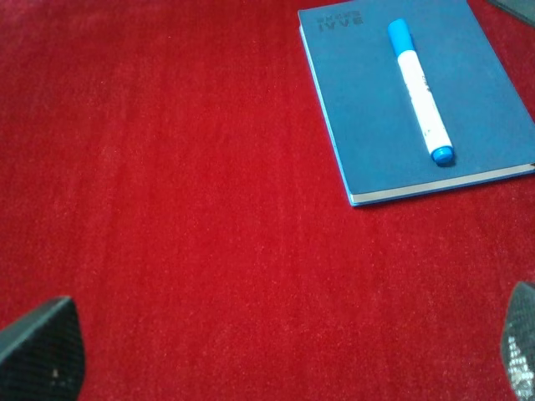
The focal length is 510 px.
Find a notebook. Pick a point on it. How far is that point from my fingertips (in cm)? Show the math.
Where the fingertips would meet: at (286, 327), depth ≈ 12.4 cm
Notebook: at (369, 108), depth ≈ 41.3 cm
Forward = object depth - fingertip depth = 41.3 - 12.4 = 28.9 cm
Right of the fingertips ≈ 7.5 cm
Down from the fingertips ≈ -10.8 cm
Distance = √(forward² + right² + down²) = √(28.9² + 7.5² + (-10.8)²) = 31.8 cm
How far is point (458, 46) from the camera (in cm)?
43.8
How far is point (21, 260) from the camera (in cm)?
38.2
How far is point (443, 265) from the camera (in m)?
0.36
